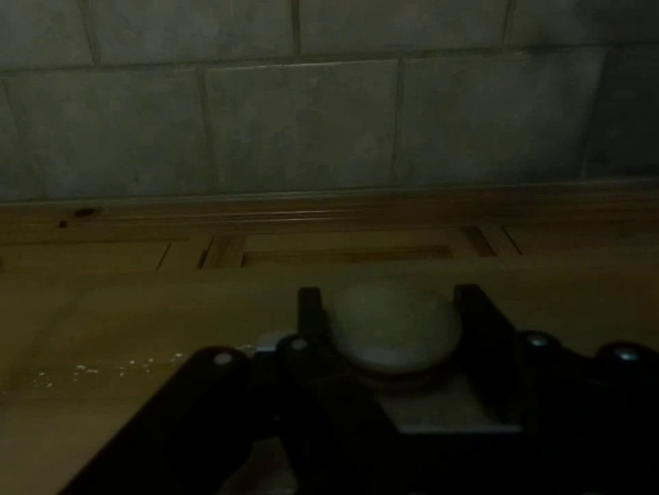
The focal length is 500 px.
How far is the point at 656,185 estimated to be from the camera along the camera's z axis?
2.716 feet

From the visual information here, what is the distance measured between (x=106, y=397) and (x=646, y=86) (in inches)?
34.80

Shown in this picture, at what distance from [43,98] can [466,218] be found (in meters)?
0.675

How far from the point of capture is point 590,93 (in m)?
0.794

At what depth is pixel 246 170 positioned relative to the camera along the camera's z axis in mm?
825

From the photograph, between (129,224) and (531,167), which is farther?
(531,167)

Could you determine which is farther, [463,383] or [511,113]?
[511,113]

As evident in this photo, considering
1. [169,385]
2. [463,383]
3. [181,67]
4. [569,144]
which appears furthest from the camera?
[569,144]

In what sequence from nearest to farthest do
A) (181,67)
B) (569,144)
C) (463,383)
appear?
(463,383), (181,67), (569,144)

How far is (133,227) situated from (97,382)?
621 millimetres

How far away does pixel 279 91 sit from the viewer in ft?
2.533

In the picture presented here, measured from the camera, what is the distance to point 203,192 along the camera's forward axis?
2.758 ft

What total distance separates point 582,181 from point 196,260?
63.0 centimetres

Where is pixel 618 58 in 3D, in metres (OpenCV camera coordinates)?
(0.424, -0.278, 0.772)

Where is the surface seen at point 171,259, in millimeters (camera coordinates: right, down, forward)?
(-216, 16, 675)

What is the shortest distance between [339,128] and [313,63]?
0.348ft

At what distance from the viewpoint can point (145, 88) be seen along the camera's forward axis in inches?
29.96

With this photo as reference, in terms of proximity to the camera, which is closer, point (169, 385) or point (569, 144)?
point (169, 385)

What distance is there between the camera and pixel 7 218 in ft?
2.557

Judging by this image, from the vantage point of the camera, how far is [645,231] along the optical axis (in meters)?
0.712

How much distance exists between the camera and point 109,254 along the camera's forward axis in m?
0.687

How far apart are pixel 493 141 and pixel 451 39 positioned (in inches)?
6.81

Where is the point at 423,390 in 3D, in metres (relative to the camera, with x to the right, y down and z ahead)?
(0.030, 0.046, 0.165)
